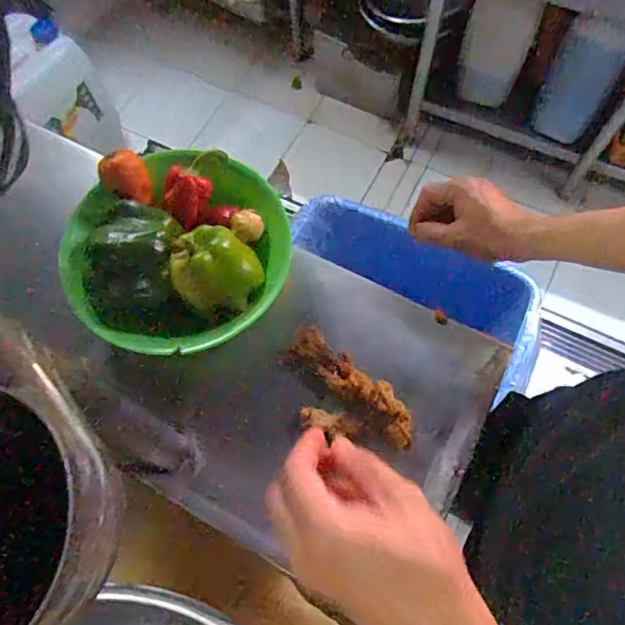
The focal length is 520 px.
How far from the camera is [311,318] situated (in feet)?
1.79

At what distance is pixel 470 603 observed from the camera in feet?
0.86

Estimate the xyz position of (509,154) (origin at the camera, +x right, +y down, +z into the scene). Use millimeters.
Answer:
(642, -515, 1687)

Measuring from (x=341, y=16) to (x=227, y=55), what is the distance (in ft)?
1.34

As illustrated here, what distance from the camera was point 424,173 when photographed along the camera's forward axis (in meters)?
1.73

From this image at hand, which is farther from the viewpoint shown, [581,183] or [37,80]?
[581,183]

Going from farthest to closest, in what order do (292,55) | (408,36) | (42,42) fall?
(292,55)
(408,36)
(42,42)

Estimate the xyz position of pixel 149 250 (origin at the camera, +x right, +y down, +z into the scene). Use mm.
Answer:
(-141, -54, 448)

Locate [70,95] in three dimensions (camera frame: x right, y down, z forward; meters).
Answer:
(-0.648, -0.580, 1.382)

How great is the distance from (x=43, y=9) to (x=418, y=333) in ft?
5.56

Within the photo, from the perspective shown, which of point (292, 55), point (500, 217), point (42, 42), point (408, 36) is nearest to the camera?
point (500, 217)

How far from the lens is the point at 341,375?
510 millimetres

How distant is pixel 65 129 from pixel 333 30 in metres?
0.84

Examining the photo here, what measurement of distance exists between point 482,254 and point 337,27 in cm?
131.3

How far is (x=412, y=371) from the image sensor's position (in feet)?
1.74

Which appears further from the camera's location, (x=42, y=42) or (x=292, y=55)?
(x=292, y=55)

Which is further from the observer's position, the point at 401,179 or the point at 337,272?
the point at 401,179

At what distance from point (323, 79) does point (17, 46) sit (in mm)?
909

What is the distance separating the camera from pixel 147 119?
1856mm

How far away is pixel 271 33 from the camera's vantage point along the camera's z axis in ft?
5.30

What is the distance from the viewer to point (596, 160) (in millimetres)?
1486

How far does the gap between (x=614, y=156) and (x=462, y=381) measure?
4.159ft

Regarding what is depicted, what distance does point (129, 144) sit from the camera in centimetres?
164.7
